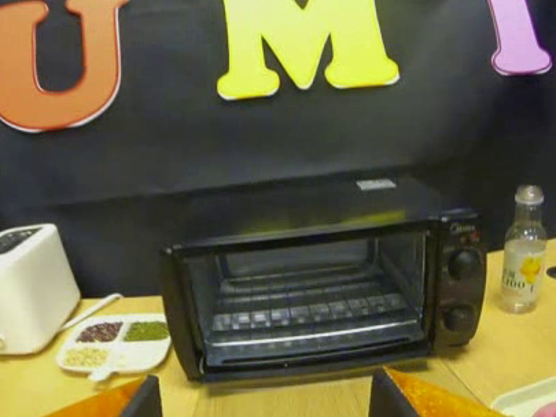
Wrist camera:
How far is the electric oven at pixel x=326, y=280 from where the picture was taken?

0.561 meters

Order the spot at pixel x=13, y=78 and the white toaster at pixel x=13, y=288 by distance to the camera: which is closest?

the white toaster at pixel x=13, y=288

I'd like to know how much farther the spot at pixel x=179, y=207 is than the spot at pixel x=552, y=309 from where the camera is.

0.227 meters

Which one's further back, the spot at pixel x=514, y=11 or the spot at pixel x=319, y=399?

the spot at pixel x=514, y=11

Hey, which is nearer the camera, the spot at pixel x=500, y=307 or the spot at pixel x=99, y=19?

the spot at pixel x=500, y=307

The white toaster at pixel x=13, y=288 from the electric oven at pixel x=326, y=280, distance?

0.398 meters

